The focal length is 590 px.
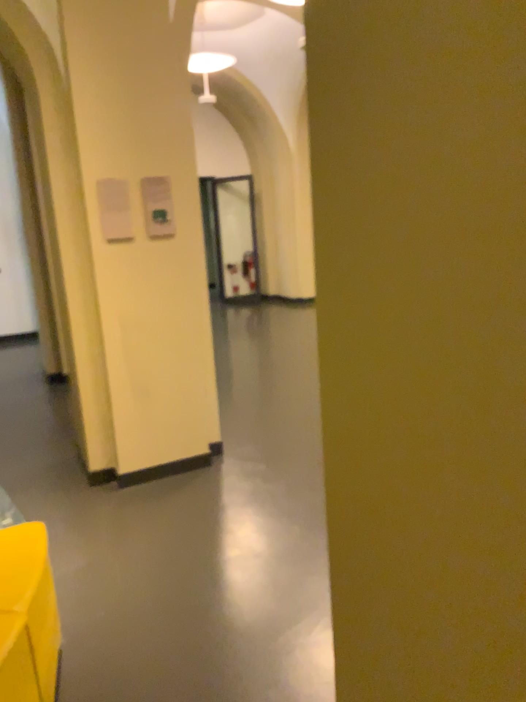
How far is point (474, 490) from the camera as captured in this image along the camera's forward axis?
500 mm

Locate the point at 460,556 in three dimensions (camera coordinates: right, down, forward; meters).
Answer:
(0.18, 0.19, 0.53)

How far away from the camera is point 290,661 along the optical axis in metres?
1.96

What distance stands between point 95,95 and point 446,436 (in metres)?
2.98

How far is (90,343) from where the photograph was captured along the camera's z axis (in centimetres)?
330

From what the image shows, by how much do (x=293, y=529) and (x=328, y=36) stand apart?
2.50 metres

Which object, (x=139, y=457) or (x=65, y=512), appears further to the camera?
(x=139, y=457)

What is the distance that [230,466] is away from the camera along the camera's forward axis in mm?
3584

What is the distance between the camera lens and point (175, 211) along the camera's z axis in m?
3.23

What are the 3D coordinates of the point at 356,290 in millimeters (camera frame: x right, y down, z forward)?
(99, -55, 621)

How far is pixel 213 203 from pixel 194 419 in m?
1.29

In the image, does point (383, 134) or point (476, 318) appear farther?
point (383, 134)

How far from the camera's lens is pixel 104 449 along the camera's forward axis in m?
3.39

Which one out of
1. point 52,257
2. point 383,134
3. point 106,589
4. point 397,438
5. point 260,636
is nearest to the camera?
point 383,134

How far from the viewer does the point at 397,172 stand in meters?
0.53

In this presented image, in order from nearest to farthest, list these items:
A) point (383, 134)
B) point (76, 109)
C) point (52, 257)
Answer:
point (383, 134) → point (76, 109) → point (52, 257)

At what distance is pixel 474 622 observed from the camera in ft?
1.72

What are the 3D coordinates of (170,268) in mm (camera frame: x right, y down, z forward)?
(-515, -417, 3318)

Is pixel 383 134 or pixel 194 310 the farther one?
pixel 194 310

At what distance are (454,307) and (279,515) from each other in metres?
2.60

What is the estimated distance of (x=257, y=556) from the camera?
2586mm

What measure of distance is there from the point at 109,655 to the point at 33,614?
19.1 inches

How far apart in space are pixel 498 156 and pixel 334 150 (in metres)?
0.23
